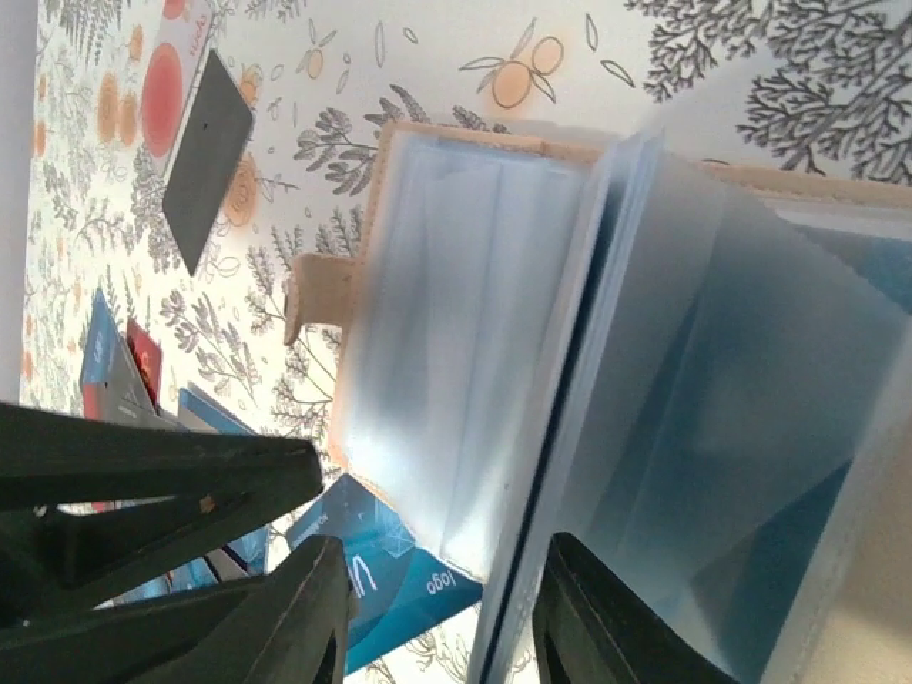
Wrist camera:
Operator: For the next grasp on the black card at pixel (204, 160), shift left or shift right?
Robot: Left, I think.
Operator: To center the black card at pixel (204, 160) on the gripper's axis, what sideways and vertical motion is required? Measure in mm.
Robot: Go 109 millimetres to the left and 31 millimetres up.
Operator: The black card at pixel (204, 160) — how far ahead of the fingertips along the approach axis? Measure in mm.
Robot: I'd say 202 millimetres.
